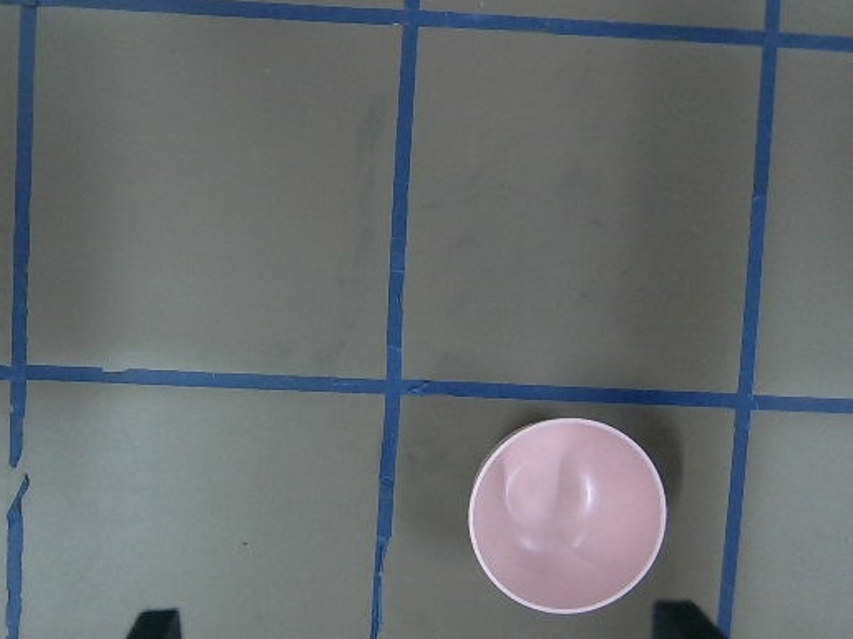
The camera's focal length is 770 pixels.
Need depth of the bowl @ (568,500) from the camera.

51.1 cm

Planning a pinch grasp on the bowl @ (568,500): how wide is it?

11.7 cm

